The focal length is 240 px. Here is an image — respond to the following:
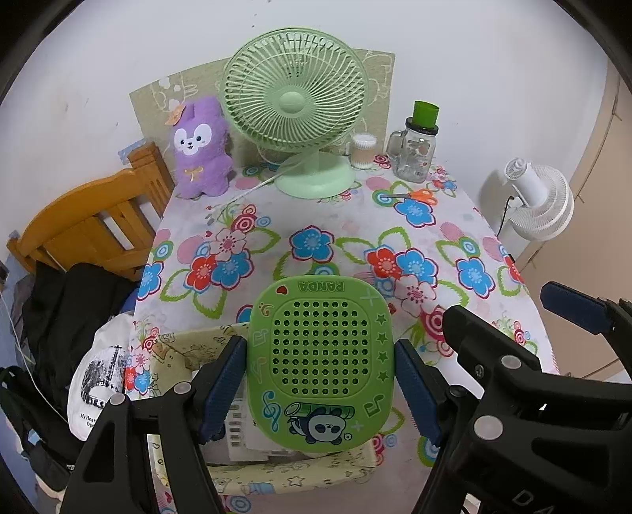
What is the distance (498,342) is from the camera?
0.208 ft

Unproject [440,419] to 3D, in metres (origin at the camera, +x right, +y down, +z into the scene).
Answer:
(0.041, 0.048, 0.063)

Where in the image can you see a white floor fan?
(541,201)

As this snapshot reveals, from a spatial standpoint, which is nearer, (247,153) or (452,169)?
(247,153)

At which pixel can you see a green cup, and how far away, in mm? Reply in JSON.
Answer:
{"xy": [426, 112], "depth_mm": 359}

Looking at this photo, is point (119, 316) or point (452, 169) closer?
point (119, 316)

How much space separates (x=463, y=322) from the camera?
8.4 cm

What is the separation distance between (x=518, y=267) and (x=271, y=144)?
149.8 cm

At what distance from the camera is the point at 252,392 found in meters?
0.104

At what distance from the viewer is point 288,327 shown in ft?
0.378

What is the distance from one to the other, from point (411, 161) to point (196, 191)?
0.470 meters

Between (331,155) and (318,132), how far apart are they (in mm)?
217

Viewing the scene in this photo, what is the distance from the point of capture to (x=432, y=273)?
14.10 inches

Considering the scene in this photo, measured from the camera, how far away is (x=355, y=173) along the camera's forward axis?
51.0 cm

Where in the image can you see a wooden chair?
(91,221)

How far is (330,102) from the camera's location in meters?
0.266

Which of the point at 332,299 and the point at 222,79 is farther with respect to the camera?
the point at 222,79

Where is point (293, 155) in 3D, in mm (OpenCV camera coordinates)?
(-61, -293, 537)

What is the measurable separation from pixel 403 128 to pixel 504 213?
43.3 cm

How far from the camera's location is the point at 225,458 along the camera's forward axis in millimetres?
209

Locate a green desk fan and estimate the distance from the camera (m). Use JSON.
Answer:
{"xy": [296, 106], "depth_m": 0.267}

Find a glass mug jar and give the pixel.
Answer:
[415,154]

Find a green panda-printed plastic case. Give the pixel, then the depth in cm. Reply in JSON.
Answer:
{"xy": [322, 365], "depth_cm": 10.9}
